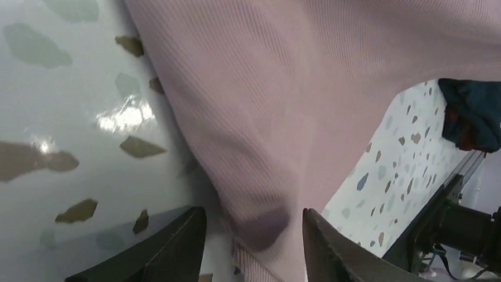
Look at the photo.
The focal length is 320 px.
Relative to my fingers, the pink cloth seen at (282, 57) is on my right.
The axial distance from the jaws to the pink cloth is 0.039 metres.
